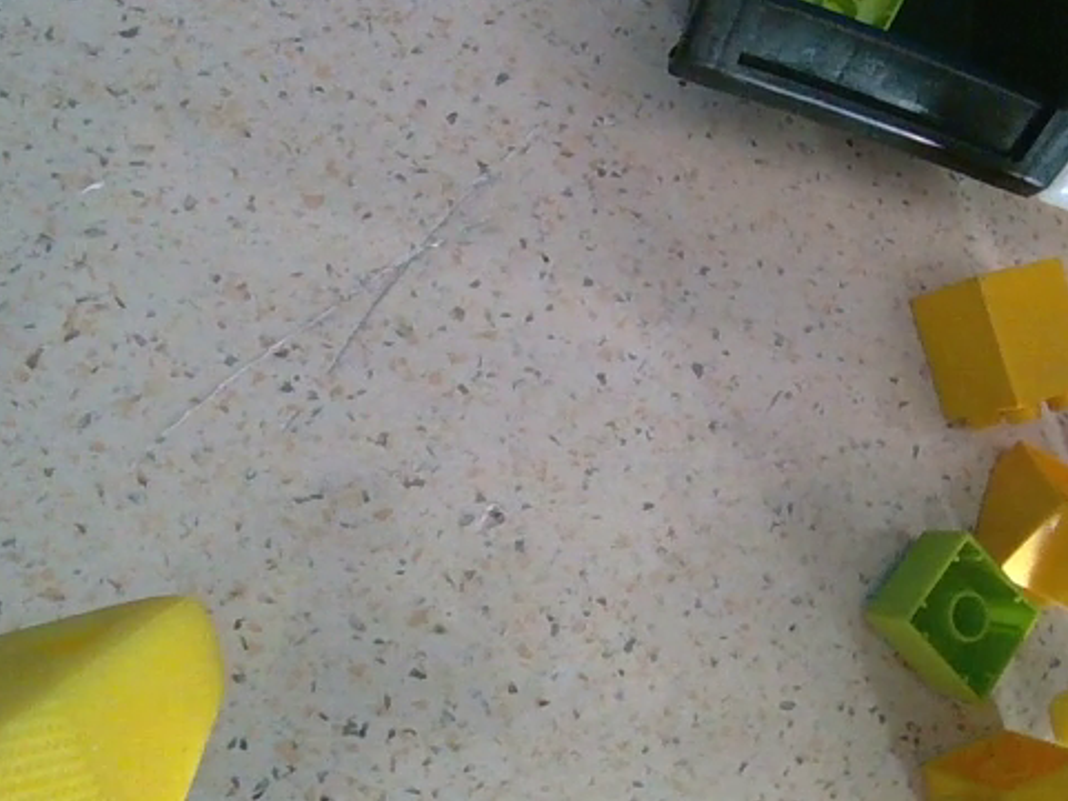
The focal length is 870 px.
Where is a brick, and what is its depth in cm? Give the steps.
Location: (1004, 342)
Edge pixels: (983, 274), (1030, 420)
Size in pixels = √((1030 − 983)² + (420 − 274)²) = 153 px
Physical size ≈ 4.3 cm
Distance = focal length × physical size / size in pixels = 870 × 4.3 / 153 = 24.5 cm
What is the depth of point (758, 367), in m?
0.246
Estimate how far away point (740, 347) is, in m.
0.246
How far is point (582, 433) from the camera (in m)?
0.226
